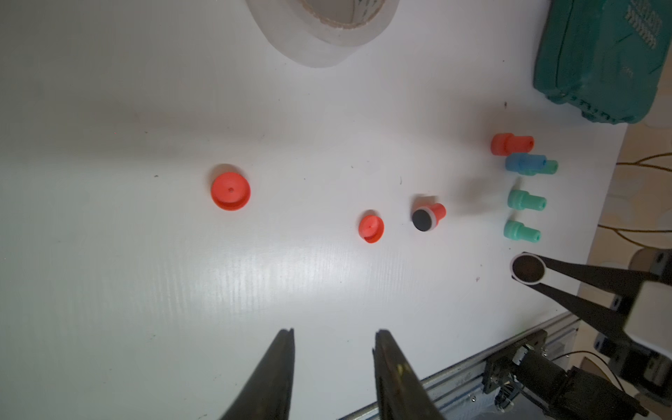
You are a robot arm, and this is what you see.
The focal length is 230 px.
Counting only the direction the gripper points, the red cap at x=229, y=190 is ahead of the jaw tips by 3.8 inches.
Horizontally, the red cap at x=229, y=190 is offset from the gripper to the left.
